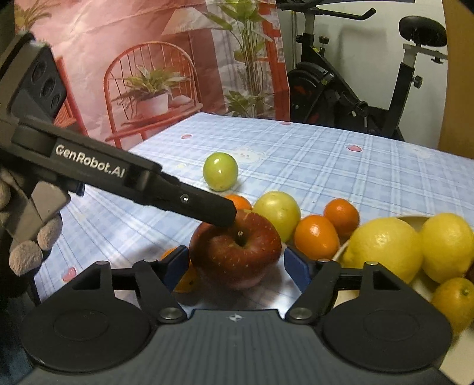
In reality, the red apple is 1.6 inches wide.
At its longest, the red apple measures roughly 2.2 inches.
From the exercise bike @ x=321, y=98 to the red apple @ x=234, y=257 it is 44.2 inches.
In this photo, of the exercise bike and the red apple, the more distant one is the exercise bike.
